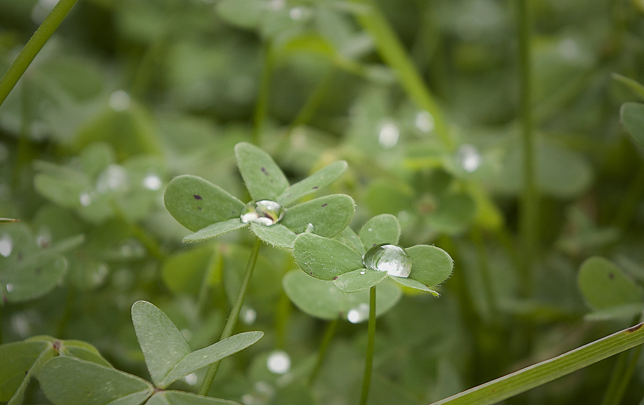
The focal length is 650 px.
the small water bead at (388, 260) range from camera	6.7 centimeters
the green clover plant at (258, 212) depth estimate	7.1 centimeters
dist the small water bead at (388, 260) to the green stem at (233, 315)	1.7 centimeters
